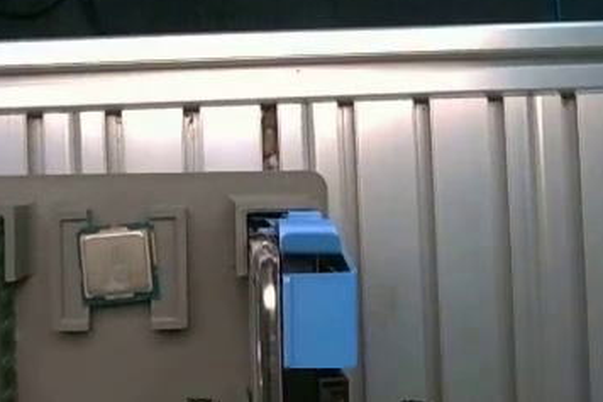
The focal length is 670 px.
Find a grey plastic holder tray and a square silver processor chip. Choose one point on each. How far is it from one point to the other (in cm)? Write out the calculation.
Grey plastic holder tray: at (105, 372), depth ≈ 32.9 cm
Square silver processor chip: at (117, 258), depth ≈ 31.9 cm
Gap in the image plane ≈ 5.8 cm
Depth gap = 32.9 − 31.9 = 1.0 cm
Straight-line distance = √(gap in the image plane² + depth gap²) = √(5.8² + 1.0²) = 5.9 cm
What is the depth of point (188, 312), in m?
0.331
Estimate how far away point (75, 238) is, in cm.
32.2
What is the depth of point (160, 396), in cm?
32.9
